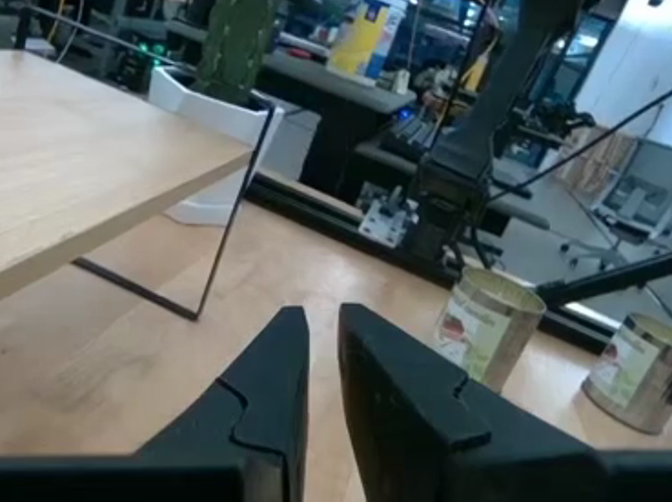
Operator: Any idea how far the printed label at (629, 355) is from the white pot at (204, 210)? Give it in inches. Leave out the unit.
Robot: 17.3
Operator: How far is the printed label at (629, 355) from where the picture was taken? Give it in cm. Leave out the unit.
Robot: 55.1
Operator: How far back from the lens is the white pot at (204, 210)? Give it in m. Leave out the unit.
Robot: 0.635
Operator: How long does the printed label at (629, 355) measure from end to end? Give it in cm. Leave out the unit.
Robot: 6.4
